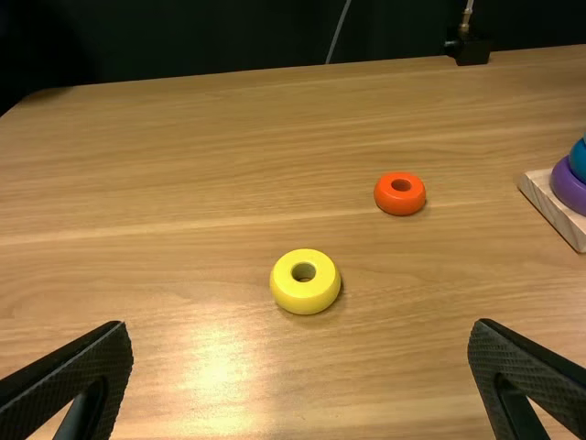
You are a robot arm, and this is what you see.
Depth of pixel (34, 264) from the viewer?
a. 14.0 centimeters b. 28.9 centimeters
b

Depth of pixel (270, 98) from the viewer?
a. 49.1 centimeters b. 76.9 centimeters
a

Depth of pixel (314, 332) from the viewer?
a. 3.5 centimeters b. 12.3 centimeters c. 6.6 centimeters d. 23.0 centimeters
d

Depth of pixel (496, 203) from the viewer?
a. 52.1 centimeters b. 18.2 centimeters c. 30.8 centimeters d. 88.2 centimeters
c

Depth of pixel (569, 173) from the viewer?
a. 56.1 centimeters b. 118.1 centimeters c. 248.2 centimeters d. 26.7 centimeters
d

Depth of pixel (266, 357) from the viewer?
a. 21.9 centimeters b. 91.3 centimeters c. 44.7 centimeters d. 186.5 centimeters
a

